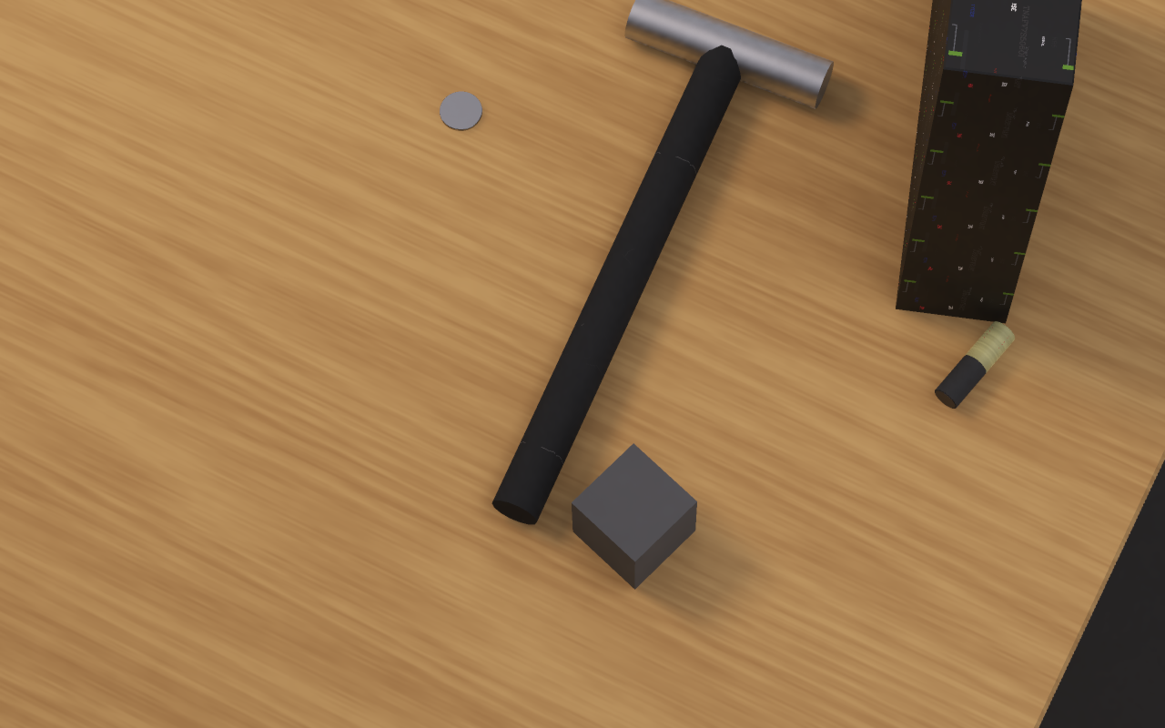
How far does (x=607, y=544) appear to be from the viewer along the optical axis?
157.4 cm

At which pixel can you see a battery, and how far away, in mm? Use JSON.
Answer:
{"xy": [975, 365], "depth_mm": 1626}

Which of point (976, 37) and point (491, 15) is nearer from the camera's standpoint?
point (976, 37)

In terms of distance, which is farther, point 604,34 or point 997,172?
point 604,34

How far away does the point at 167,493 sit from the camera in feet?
5.318

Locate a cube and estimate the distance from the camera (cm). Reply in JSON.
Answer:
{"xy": [633, 516], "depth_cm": 156.6}

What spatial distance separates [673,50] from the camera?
1695mm

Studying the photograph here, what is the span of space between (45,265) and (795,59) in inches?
16.20

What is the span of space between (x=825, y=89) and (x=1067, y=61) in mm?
312

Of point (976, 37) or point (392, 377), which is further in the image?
point (392, 377)

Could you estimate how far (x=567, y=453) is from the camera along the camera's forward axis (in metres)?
1.611

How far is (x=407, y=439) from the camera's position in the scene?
163.0 centimetres

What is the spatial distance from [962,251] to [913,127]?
0.138m

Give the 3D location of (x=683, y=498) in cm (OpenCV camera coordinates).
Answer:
(5.0, 6.7, 156.9)

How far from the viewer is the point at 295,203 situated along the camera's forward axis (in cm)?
168.1

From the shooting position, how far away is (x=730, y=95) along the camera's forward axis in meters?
1.683

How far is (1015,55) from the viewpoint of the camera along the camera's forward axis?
1403 mm

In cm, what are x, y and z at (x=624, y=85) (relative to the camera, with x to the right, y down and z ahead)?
(2.3, -15.0, 170.5)

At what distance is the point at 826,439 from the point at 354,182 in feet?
0.944
